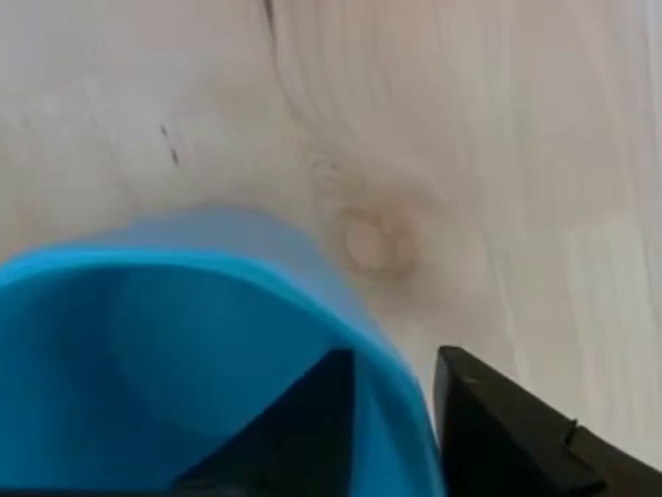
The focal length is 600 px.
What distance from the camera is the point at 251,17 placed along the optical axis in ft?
0.54

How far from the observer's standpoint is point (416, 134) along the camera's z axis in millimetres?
173

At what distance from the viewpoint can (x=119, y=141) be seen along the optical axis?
0.548 feet

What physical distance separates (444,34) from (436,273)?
0.224ft

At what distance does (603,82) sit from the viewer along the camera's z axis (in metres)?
0.17

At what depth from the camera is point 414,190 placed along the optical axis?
176 mm

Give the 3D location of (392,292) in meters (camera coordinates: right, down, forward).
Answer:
(0.019, 0.013, 0.181)

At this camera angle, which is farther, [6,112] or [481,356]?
[481,356]

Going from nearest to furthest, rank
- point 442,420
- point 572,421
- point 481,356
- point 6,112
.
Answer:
point 572,421 → point 442,420 → point 6,112 → point 481,356

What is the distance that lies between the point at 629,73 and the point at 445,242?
0.07 m

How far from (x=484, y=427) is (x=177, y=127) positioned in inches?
4.87

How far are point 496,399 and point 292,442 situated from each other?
30mm

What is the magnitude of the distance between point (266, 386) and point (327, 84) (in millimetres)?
85

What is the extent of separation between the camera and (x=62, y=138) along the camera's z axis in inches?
6.52

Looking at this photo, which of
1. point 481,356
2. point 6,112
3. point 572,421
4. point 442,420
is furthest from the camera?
point 481,356

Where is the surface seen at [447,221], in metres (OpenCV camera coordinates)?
(0.035, -0.008, 0.178)

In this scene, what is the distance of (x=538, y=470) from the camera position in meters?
0.06

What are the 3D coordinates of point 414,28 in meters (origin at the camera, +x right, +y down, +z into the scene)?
(0.023, -0.060, 0.167)

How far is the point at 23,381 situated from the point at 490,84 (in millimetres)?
139

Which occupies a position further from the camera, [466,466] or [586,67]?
[586,67]

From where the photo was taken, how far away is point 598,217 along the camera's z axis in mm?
181

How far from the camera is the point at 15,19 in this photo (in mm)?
159

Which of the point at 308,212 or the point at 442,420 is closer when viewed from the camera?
the point at 442,420
